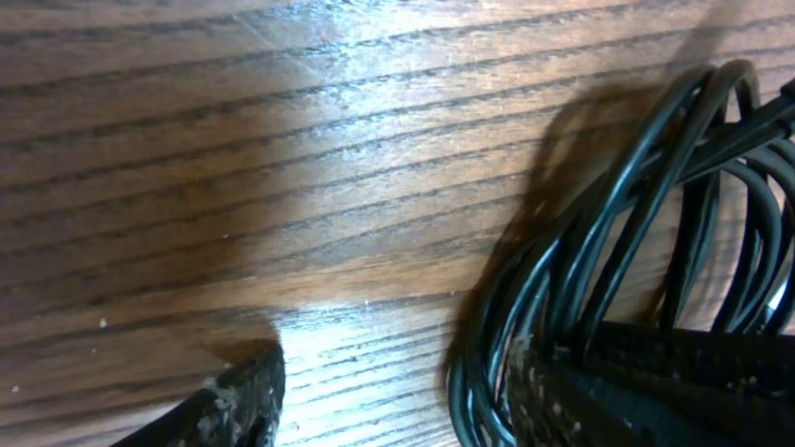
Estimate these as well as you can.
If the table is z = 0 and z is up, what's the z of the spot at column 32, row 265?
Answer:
0.0 cm
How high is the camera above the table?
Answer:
8.6 cm
